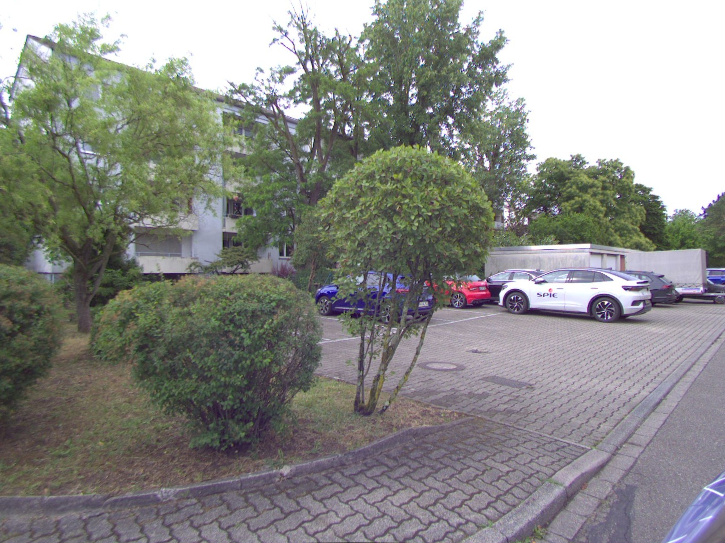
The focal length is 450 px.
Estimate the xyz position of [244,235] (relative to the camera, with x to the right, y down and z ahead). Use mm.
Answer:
(-5976, -1740, 22521)

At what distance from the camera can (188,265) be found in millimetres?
27317

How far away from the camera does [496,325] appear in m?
12.4

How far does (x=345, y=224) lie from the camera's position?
4.29 m

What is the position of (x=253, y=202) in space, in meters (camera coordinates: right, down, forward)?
(-5.61, -3.38, 22.88)

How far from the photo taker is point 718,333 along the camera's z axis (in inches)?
421

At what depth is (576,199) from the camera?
44.5m

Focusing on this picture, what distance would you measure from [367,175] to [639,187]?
59.3 meters

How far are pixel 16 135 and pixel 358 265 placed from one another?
18.5ft

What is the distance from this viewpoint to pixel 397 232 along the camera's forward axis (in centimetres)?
372

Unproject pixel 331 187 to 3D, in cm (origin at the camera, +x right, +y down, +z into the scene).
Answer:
(-30, -78, 431)

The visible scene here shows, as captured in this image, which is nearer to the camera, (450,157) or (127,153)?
(450,157)

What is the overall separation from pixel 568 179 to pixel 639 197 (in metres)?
11.0

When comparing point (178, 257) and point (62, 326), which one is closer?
point (62, 326)

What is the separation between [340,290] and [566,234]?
38.6 metres

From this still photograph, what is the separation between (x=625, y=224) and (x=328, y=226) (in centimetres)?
4830

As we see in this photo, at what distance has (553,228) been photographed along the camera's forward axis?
131 ft

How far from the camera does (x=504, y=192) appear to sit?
161ft

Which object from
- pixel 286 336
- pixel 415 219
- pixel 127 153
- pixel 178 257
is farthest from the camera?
pixel 178 257

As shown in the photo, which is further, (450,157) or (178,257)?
(178,257)

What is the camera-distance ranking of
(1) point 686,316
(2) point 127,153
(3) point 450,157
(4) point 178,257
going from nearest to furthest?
1. (3) point 450,157
2. (2) point 127,153
3. (1) point 686,316
4. (4) point 178,257

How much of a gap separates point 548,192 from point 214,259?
124 ft

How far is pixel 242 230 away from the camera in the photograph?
25.3m
